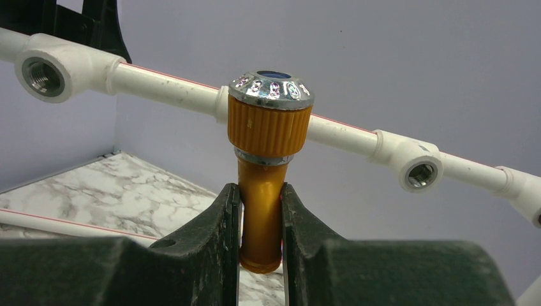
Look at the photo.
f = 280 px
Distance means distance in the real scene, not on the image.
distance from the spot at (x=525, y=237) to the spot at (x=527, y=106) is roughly 26.9 cm
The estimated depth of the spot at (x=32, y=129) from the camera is 63.3 cm.
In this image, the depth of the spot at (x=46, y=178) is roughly 64.5 cm.
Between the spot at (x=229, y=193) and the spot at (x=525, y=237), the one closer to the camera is the spot at (x=229, y=193).
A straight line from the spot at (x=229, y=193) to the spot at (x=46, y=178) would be 73.1 cm long.
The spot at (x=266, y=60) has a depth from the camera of 62.7 cm.
